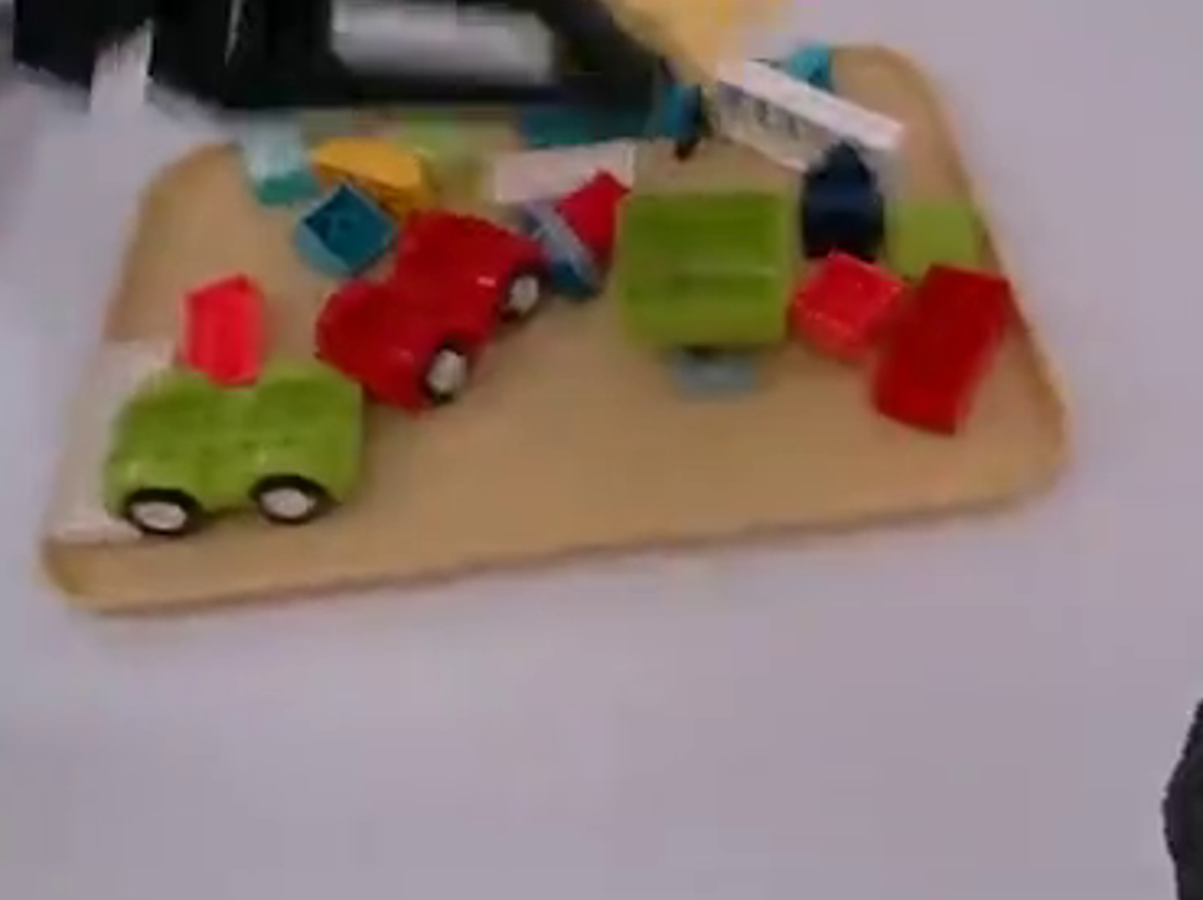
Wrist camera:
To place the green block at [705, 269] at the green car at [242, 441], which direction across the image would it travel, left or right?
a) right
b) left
b
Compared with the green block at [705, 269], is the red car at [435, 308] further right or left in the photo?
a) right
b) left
b
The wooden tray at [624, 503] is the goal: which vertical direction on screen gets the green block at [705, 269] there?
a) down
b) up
a
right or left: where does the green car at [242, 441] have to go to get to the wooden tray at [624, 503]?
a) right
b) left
a
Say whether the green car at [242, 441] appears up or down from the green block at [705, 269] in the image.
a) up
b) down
b
